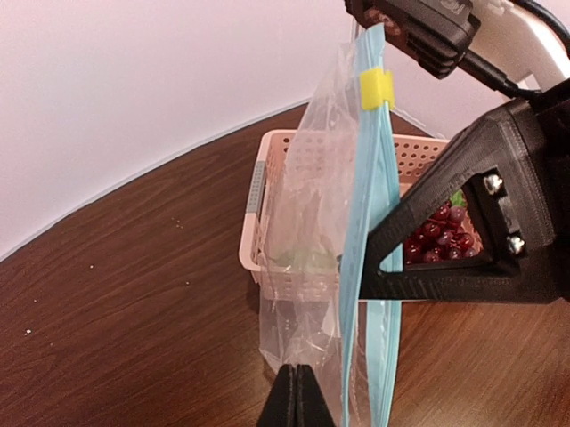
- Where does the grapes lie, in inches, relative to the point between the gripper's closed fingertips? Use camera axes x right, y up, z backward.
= (6.4, 1.6, -8.4)
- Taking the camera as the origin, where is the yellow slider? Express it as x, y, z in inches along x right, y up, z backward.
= (1.1, 1.8, -3.7)
